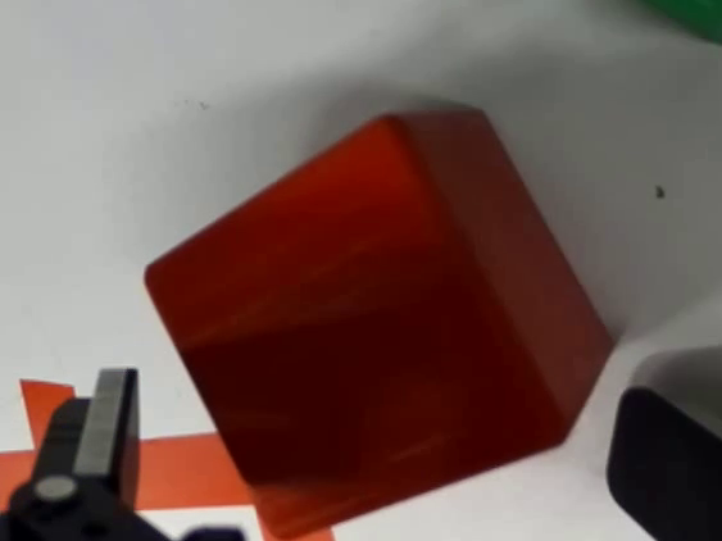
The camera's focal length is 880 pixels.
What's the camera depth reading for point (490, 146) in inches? 6.1 in
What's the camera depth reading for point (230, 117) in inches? 7.3 in
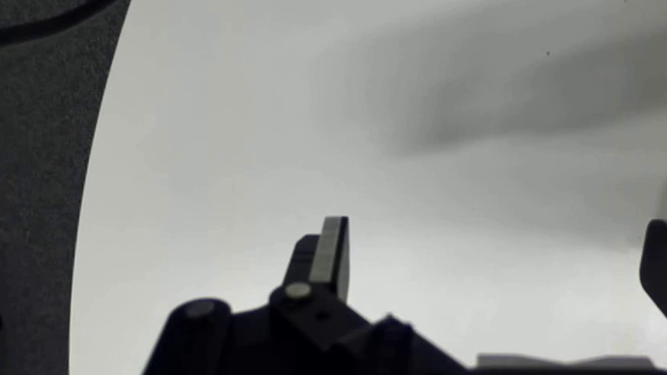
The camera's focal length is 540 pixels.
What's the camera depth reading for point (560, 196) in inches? 6.9 in
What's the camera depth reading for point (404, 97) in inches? 8.0 in
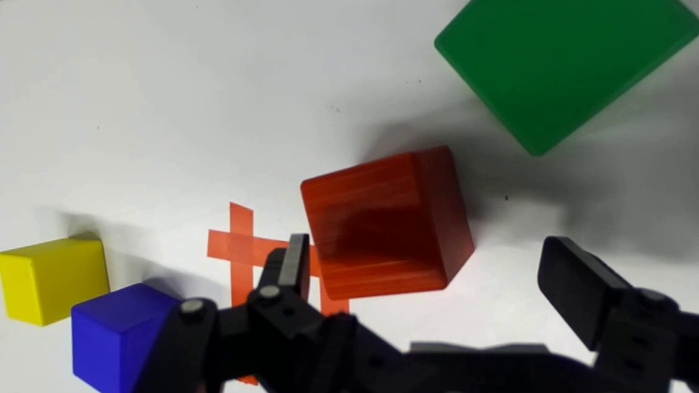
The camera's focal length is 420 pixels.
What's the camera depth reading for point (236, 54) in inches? 9.3 in
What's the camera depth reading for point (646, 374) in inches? 3.2 in
